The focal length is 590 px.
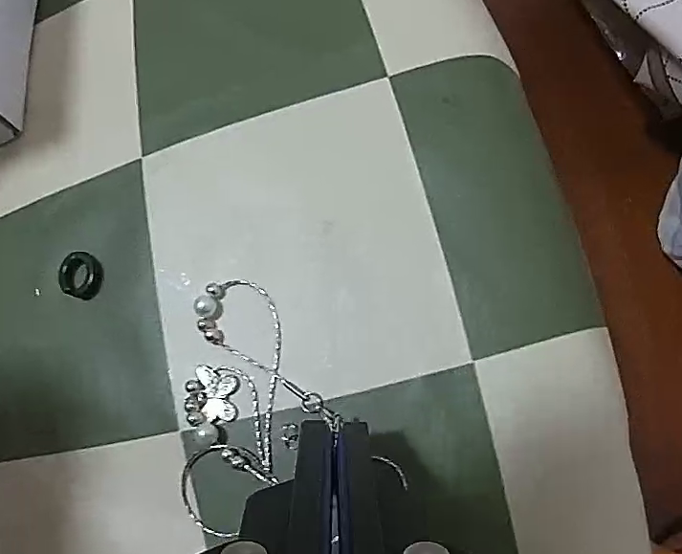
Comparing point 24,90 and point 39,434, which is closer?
point 39,434

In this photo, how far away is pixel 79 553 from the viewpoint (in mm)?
143

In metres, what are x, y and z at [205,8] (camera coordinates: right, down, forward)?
(-0.045, -0.089, 0.177)

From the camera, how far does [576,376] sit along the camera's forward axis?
0.431ft

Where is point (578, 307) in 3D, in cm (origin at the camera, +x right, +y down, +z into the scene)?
(5.8, 0.7, 13.6)

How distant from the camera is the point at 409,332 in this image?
141 mm

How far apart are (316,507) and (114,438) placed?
8.1 cm

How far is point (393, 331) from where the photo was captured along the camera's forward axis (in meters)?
0.142

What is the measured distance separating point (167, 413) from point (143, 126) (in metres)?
0.086

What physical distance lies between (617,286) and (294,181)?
19.44 inches

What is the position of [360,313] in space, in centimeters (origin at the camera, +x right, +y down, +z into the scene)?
(0.5, 0.9, 14.4)

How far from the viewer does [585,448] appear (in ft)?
0.416

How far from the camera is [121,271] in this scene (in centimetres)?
16.0

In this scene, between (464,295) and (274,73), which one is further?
(274,73)

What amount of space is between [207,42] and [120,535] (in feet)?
0.489

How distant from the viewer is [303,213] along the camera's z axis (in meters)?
0.153

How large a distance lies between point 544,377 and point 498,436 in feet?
0.058

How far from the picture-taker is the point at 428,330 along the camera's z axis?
0.140 metres

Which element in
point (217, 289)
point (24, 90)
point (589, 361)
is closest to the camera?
point (589, 361)

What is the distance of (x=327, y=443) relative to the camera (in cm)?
11.1

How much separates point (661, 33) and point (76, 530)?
1.706ft

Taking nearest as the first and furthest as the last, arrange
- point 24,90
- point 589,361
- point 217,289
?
point 589,361, point 217,289, point 24,90

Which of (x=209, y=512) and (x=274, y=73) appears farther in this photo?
(x=274, y=73)
